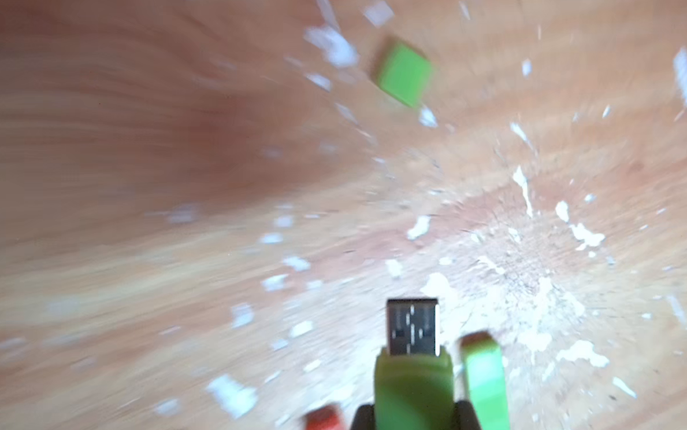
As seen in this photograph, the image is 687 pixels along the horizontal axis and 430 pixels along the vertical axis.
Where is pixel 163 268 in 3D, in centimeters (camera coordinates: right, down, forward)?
(-6.6, 1.8, 16.5)

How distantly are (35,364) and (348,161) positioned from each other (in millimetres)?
134

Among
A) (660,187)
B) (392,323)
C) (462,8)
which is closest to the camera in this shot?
(392,323)

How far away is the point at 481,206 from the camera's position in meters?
0.169

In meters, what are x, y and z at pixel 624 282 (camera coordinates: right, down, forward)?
(0.150, 0.034, 0.183)

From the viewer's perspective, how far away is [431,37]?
6.09 inches

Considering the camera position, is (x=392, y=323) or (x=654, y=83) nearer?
(x=392, y=323)

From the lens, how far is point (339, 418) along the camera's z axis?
0.594 feet

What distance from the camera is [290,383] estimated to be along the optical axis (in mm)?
178

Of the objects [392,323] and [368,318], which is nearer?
[392,323]

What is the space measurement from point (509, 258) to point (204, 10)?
0.157m

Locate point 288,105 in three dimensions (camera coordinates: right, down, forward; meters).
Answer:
(-0.019, -0.040, 0.157)

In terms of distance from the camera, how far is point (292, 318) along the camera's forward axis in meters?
0.172

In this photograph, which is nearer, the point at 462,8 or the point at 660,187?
the point at 462,8

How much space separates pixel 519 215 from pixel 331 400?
11.7 cm

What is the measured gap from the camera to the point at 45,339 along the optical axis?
0.548 feet

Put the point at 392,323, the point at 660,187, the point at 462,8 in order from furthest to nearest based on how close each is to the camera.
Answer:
the point at 660,187
the point at 462,8
the point at 392,323

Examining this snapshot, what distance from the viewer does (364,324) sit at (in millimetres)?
175

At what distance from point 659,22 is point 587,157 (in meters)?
0.070

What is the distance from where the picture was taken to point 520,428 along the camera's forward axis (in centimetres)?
19.3

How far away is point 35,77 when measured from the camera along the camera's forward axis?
0.494 ft

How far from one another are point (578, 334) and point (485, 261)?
69 mm

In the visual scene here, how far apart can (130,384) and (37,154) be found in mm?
86
